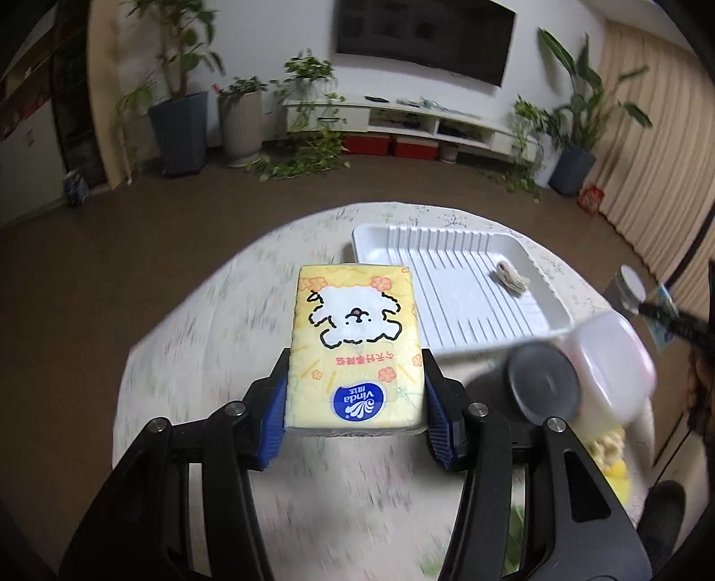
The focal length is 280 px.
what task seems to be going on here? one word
pick-and-place
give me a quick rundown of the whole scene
A gripper is holding a small printed pack above a table in a living room. A shallow ribbed tray with a small pale item in it sits on the table, with some containers to the right. Behind are a wall-mounted TV, a low cabinet and several potted plants.
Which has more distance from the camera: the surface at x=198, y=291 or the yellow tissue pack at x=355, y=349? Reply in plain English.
The surface at x=198, y=291 is the more distant one.
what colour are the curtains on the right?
beige
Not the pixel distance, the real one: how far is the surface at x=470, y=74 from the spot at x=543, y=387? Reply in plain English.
About 231.4 centimeters apart.
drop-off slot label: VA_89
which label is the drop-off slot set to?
VA_89
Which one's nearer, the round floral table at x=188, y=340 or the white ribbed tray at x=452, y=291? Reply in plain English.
That's the round floral table.
